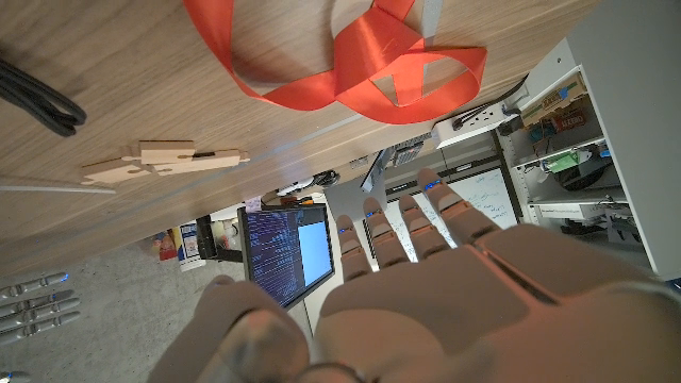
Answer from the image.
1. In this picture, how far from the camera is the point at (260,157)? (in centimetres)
42.6
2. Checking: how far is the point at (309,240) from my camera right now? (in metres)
1.117
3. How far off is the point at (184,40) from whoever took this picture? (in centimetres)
17.1
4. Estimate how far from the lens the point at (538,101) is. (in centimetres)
139.8
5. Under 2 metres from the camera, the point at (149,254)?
yes
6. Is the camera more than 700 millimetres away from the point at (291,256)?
yes
